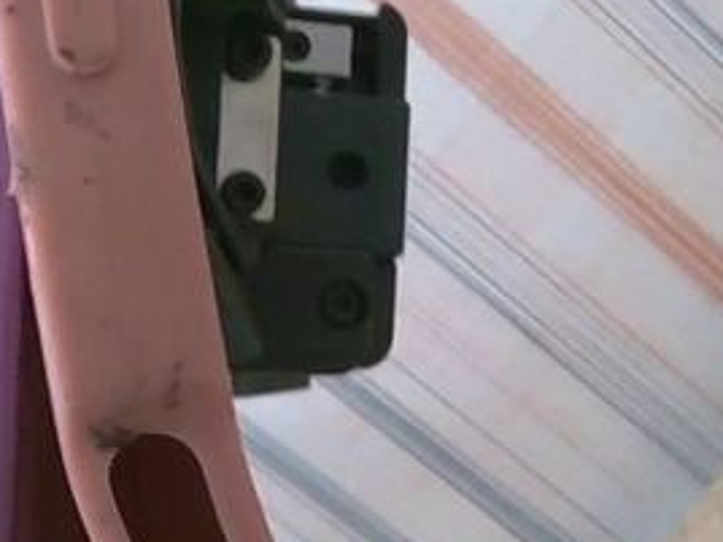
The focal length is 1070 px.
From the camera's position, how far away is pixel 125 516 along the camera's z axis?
67mm

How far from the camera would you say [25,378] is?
0.078 meters

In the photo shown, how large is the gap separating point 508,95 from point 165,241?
2.224 feet

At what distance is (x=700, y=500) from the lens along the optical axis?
698 millimetres

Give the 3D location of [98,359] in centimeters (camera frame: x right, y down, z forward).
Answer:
(-1.6, 0.6, 6.6)

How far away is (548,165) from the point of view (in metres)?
0.735

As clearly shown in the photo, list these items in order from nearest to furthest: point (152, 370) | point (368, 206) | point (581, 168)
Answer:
point (152, 370) < point (368, 206) < point (581, 168)

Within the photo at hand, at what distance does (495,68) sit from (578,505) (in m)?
0.315

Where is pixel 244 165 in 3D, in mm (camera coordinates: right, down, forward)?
(-17, -15, 160)

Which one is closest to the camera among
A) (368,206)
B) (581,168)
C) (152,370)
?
(152,370)

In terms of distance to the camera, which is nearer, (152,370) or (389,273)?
(152,370)

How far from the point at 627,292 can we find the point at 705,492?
162mm

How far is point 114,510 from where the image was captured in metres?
0.067

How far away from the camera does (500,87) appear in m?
0.726

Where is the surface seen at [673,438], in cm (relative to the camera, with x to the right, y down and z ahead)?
(22.6, 12.2, 76.4)

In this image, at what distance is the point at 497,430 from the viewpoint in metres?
0.749

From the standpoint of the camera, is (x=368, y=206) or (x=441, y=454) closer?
(x=368, y=206)

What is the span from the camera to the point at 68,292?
0.218 ft

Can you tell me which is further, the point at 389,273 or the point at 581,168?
the point at 581,168

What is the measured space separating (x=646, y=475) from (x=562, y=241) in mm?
184

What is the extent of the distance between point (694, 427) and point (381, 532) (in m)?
0.240

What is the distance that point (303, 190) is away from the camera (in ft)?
0.558
